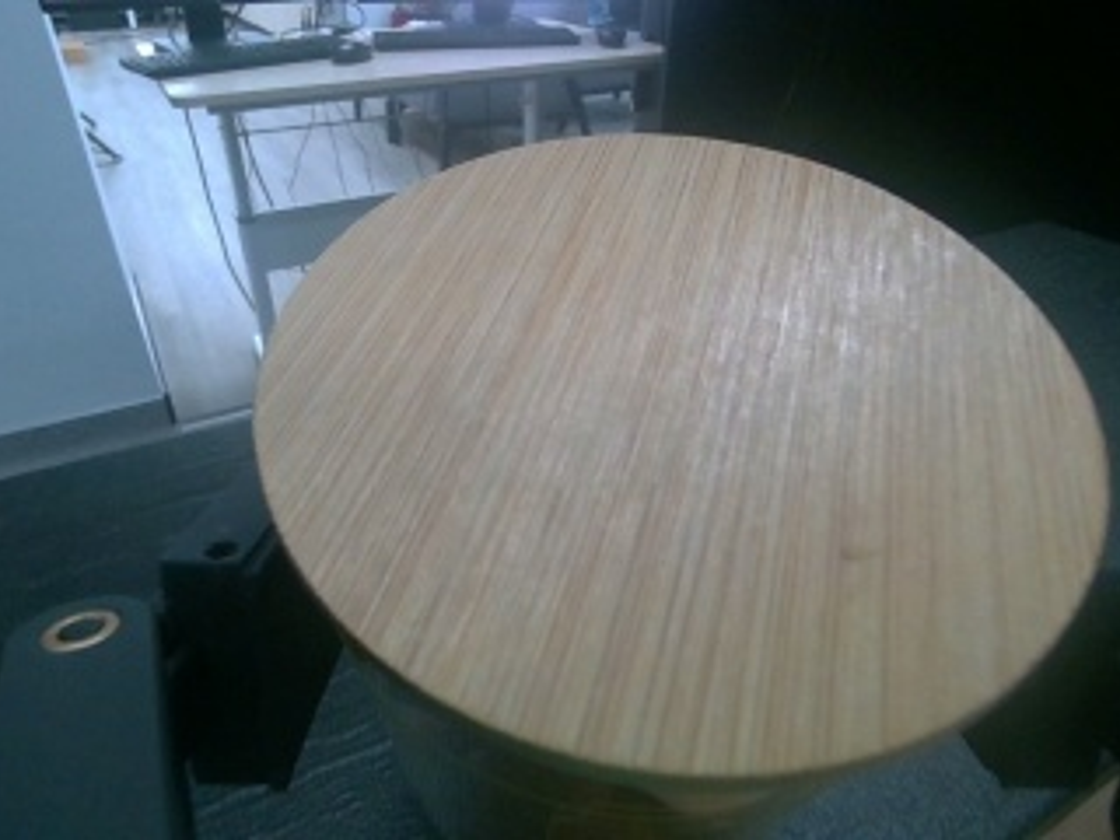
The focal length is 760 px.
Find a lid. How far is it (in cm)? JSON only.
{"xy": [680, 456], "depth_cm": 7.1}
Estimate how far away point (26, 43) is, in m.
1.35
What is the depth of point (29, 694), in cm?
6.6
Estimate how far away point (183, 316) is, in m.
2.06
